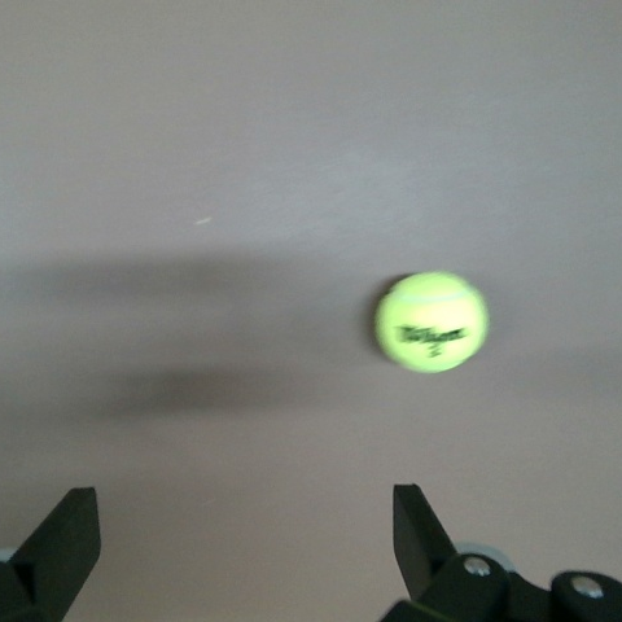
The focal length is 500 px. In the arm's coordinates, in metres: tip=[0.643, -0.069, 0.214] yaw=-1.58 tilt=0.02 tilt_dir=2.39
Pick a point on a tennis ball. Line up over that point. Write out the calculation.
Tennis ball: pixel (433, 318)
Going straight down, the gripper lands at: (265, 356)
Gap right in the image ≈ 0.108 m
Gap up in the image ≈ 0.036 m
Image right, in the arm's axes = (cos(yaw), sin(yaw)) = (cos(-1.58), sin(-1.58)) = (-0.009, -1.000)
Image up, in the arm's axes = (-sin(yaw), cos(yaw)) = (1.000, -0.009)
Move = gap right × image right + gap up × image up = 0.108 × (-0.009, -1.000) + 0.036 × (1.000, -0.009) = (0.035, -0.108) m
Goal = tip + move = (0.643, -0.069) + (0.035, -0.108) = (0.678, -0.177) m
Distance to move = √(0.035² + (-0.108)²) = 0.114 m
Lined up already (within 0.02 m)? 0.114 ≥ 0.02, so no
